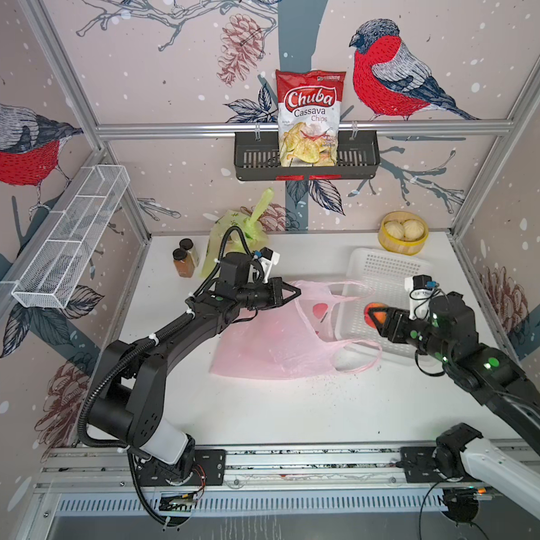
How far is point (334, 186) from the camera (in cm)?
115.9
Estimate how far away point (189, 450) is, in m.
0.66
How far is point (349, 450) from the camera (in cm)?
77.8
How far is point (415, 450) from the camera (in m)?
0.76
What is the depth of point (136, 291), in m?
1.07
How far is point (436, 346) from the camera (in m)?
0.60
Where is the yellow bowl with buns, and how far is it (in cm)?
(401, 232), 115.4 cm
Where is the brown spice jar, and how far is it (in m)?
(184, 264), 1.058 m
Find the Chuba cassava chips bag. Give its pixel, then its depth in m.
(308, 133), 0.868 m
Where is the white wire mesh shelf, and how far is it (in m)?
(104, 185), 0.942 m
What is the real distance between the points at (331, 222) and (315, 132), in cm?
43.9
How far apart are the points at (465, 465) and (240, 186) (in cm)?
97.1
